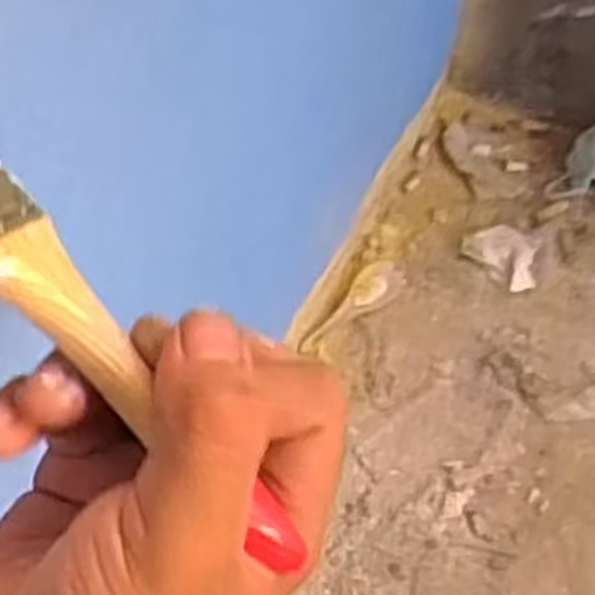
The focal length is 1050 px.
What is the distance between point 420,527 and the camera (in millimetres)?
746

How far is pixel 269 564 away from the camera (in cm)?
25.4

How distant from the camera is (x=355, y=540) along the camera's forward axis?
737 mm

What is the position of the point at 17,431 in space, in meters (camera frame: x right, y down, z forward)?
(-0.066, 0.031, 0.244)

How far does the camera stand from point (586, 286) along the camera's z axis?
2.981 feet

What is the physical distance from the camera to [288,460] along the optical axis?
0.834 ft

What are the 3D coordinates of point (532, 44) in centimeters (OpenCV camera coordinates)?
(20.2, -21.6, 98.6)

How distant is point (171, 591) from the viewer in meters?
0.221

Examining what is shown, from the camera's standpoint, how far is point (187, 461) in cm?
22.3

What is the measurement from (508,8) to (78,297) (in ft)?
2.597

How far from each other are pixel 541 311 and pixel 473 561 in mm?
244

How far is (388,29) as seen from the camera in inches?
32.17

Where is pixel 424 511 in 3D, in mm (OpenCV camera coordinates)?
(92, 154, 753)

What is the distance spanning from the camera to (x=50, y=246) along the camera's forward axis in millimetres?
251
